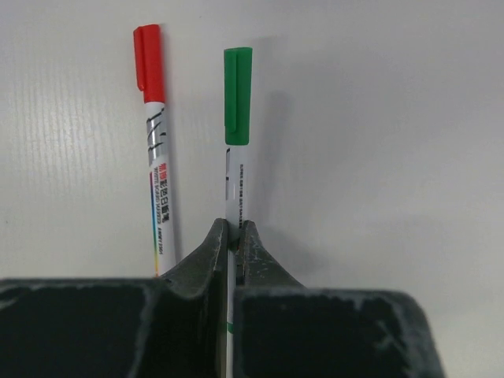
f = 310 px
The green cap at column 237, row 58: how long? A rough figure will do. ~4 cm
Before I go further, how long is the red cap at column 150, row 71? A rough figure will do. ~4 cm
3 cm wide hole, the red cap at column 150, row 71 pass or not yes
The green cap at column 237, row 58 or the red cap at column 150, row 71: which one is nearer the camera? the green cap
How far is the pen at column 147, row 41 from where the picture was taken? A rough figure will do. ~16 cm
